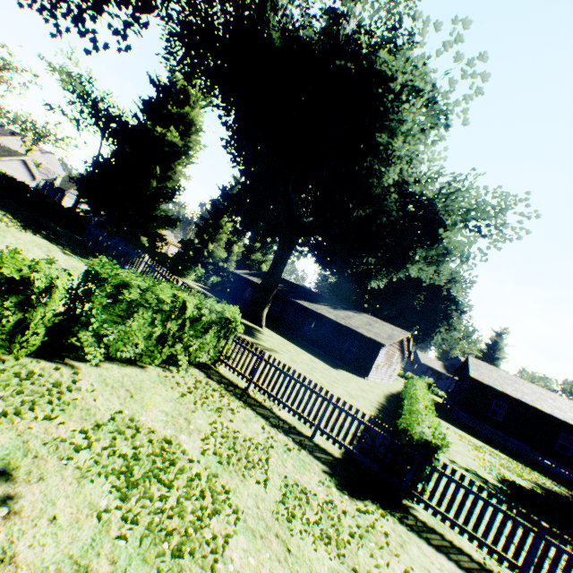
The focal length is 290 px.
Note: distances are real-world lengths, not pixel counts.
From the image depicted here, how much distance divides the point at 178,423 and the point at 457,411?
31.3m

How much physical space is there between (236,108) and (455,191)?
15229 mm

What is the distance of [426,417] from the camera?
9.82 m

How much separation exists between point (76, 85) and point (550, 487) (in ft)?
180

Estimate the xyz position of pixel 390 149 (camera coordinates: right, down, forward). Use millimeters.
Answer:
(6138, -8087, 16859)

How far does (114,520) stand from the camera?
11.0 feet

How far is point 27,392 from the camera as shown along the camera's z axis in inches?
179

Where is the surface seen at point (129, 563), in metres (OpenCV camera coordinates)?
(-1.65, 2.90, 3.00)

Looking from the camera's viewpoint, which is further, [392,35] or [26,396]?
[392,35]

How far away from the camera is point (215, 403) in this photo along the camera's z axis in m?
7.41

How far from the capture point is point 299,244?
108 feet

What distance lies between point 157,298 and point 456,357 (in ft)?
284

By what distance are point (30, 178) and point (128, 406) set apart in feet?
208

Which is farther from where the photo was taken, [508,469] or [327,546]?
[508,469]

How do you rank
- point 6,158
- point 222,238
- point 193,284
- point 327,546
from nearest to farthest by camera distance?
point 327,546
point 193,284
point 222,238
point 6,158

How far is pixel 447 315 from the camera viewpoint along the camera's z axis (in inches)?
1613

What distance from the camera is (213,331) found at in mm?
8898

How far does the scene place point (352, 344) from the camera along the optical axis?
37.5 m

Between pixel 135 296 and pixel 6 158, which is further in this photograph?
pixel 6 158

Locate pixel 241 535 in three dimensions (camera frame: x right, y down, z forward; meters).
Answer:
(-0.63, 3.46, 3.97)

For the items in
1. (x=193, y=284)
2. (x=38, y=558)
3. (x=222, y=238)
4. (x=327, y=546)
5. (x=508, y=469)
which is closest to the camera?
(x=38, y=558)

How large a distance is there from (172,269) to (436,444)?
107 feet

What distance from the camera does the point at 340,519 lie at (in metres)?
5.23
